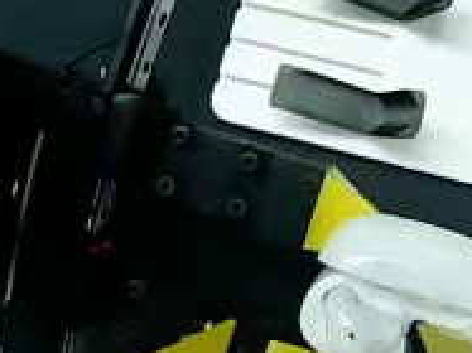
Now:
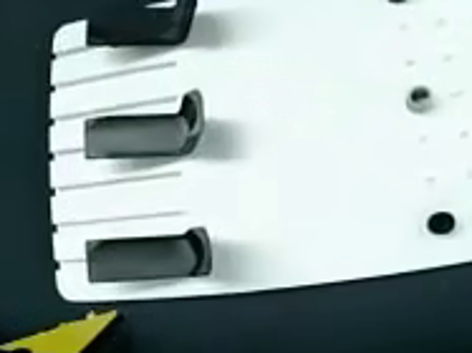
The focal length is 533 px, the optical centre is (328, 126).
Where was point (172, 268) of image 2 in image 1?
[356, 121]
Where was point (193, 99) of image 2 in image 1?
out of view
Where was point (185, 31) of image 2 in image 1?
out of view
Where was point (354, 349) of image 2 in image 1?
out of view
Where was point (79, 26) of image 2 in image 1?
out of view
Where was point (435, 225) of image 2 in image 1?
out of view
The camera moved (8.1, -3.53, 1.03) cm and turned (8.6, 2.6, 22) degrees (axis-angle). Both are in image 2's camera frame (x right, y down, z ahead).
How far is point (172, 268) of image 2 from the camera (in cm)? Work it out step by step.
Same point in image 1: (356, 121)
Lens distortion: too large to triangulate
Depth by eye: about 22.9 cm
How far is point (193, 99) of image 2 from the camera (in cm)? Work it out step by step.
Same point in image 1: out of view, so can't triangulate
Depth by eye: about 23.2 cm
